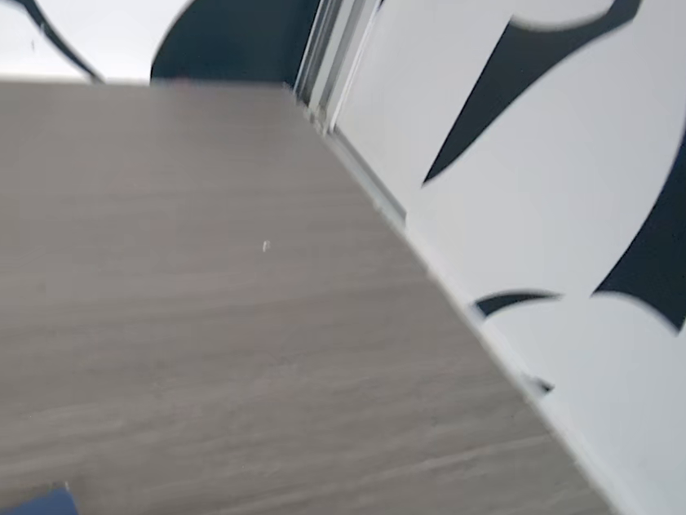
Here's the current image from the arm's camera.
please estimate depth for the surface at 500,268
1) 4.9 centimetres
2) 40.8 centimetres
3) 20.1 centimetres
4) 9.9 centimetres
2)
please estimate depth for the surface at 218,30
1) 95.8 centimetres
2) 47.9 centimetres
2)
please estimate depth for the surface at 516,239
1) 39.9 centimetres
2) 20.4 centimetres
1)
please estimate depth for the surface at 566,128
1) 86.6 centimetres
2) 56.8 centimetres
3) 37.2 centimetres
3)
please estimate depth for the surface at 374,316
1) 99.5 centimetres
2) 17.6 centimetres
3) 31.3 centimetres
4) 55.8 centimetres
3)
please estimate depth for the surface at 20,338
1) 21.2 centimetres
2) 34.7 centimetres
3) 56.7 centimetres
1)
